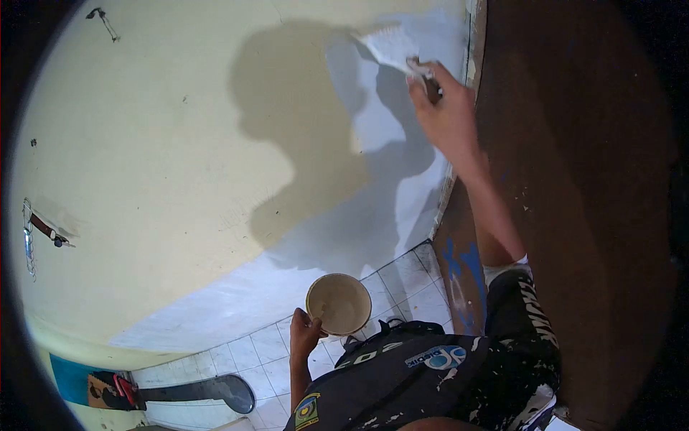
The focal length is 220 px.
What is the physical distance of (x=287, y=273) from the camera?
86.7 cm

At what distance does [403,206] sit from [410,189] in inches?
4.48

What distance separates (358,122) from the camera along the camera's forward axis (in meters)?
0.436

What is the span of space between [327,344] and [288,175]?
140.4 cm

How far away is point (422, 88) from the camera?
0.765ft

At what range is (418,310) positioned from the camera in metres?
1.369

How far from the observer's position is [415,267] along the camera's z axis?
4.897 ft

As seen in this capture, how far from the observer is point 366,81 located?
1.166 feet

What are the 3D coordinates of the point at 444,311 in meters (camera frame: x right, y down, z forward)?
(0.661, 0.674, 1.331)

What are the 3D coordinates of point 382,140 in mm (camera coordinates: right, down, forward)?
(78, -177, 504)

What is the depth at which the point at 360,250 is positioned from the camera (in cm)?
106.0

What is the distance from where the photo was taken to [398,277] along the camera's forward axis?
1.497 m

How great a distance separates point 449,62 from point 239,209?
632 mm

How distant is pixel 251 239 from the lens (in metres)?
0.573

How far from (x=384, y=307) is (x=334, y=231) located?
0.937 m

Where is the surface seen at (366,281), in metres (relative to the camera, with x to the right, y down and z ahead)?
(0.124, 0.488, 1.566)
